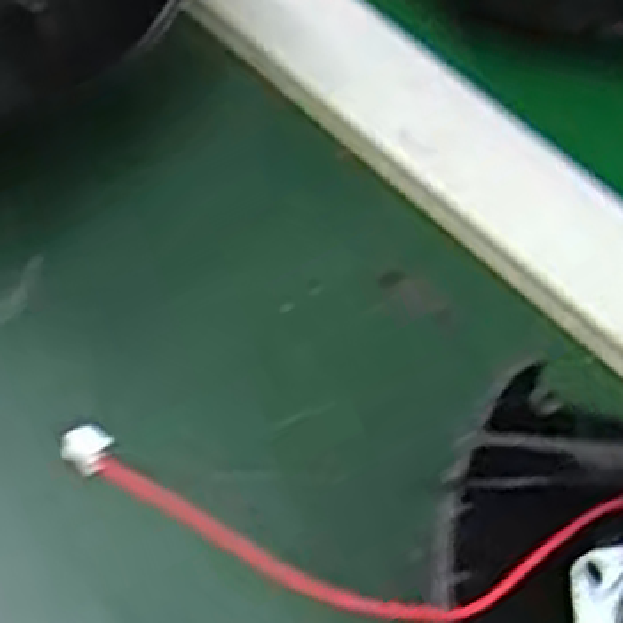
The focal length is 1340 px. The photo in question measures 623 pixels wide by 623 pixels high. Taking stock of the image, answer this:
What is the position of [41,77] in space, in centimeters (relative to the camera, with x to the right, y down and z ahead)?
(-6.6, -5.7, 31.9)

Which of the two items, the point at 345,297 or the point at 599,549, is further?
the point at 345,297

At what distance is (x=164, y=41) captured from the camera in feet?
1.11

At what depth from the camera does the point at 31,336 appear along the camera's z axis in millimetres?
323

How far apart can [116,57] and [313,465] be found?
0.11 metres

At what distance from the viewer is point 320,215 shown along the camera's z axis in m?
0.35

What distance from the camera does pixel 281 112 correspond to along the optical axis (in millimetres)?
353

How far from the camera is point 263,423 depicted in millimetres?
330

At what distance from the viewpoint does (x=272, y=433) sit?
329 mm

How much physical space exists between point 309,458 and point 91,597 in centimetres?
6.4

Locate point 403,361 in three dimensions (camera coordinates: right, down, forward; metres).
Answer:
(0.023, 0.012, 0.341)

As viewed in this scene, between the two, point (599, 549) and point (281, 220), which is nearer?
point (599, 549)

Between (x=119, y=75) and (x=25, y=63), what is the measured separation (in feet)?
0.09

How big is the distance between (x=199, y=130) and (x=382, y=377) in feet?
0.26

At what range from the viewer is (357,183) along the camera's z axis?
355 millimetres

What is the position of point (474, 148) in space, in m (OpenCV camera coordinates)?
(0.046, -0.046, 0.381)

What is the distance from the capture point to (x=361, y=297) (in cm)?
34.5

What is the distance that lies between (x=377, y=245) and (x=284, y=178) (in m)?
0.03

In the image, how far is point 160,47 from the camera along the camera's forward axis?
1.107ft

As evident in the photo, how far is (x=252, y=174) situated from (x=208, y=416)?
0.210ft
